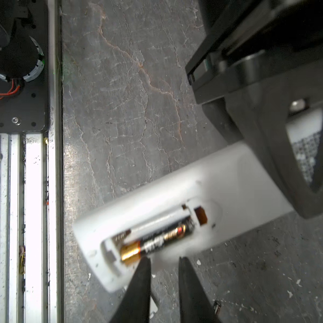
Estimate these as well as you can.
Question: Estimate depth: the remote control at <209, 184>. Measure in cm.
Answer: 9.9

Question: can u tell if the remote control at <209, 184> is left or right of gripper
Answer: right

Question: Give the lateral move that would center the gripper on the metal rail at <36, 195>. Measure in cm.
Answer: left: 18.0

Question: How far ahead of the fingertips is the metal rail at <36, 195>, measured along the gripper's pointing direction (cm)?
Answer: 14.9

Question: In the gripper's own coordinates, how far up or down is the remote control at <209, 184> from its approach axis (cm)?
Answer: up: 3.3

